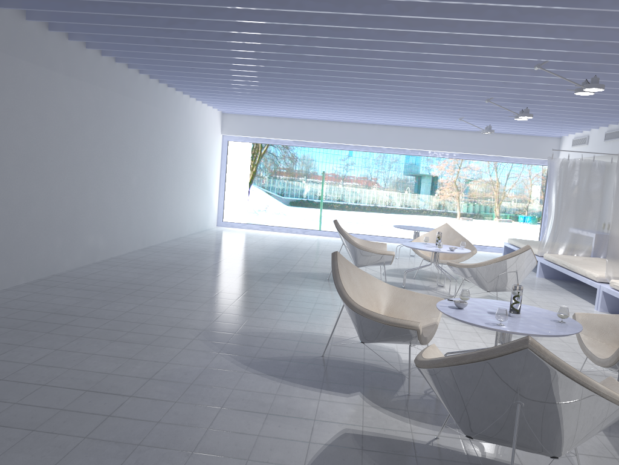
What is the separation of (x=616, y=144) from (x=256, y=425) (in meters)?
7.94

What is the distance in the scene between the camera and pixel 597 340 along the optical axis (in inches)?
141

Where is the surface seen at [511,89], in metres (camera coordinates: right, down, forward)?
(2.44, -1.72, 6.47)

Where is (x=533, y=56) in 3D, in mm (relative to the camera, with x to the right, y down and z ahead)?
(1993, -1568, 4770)

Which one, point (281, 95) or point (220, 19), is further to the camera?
point (281, 95)

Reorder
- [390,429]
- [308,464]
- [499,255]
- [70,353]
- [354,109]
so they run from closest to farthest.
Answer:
[308,464]
[390,429]
[70,353]
[354,109]
[499,255]

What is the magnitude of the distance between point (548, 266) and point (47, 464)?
7.75 meters

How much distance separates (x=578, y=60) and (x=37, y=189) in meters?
5.21

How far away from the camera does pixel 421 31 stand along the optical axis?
4.20 metres

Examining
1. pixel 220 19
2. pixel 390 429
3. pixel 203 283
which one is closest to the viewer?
pixel 390 429

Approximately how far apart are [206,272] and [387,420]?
4033 millimetres

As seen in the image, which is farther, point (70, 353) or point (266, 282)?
point (266, 282)

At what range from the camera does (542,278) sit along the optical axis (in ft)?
27.2

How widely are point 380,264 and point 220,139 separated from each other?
629cm

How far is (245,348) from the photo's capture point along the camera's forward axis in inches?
151

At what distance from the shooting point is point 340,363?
369cm

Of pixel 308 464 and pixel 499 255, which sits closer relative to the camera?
pixel 308 464

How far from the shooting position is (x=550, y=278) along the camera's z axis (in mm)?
8295

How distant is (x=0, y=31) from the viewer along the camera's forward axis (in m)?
4.57

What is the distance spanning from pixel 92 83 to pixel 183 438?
489cm

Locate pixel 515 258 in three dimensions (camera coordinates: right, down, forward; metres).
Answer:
(2.07, 0.26, 5.40)

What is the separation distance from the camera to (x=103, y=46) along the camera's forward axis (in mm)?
5895

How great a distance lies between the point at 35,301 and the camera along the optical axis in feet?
15.1
